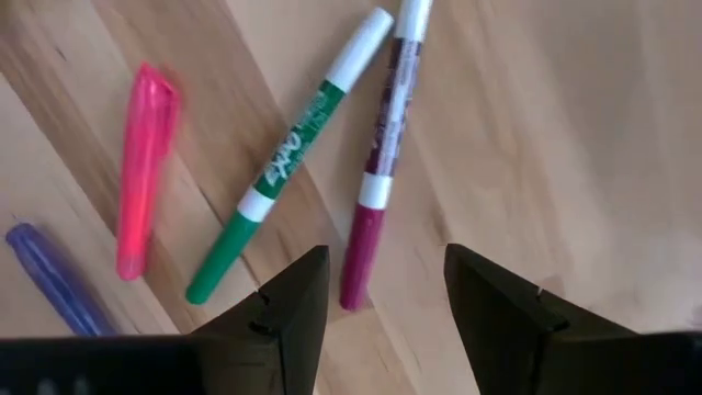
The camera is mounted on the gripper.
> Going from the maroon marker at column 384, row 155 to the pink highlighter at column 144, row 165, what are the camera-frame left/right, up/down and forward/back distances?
9.1 cm left / 0.3 cm down / 0.1 cm forward
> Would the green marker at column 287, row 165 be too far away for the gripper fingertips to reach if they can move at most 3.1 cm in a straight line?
yes
